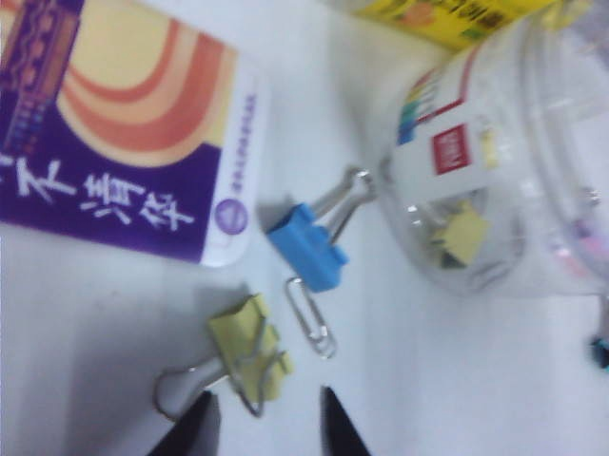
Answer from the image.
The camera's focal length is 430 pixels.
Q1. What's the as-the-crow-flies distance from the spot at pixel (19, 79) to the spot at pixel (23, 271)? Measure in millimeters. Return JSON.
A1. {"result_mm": 44}

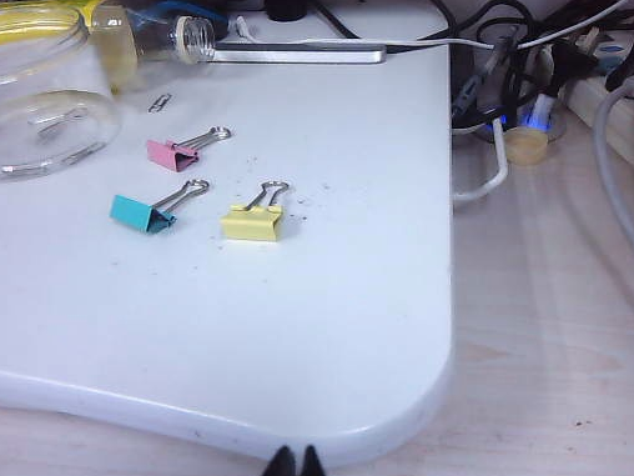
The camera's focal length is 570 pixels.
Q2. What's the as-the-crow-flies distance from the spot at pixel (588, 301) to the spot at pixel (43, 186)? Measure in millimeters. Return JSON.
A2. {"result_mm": 299}

